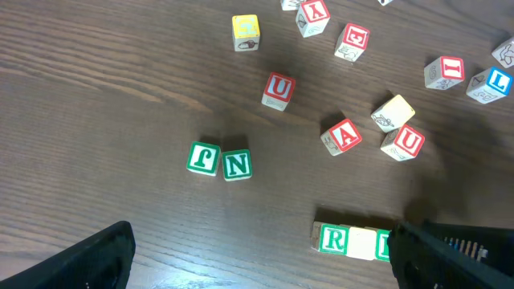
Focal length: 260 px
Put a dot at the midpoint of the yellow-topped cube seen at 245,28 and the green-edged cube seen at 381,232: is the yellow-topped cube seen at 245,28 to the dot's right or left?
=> left
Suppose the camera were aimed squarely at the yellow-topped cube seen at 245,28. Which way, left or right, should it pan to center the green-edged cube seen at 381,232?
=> right
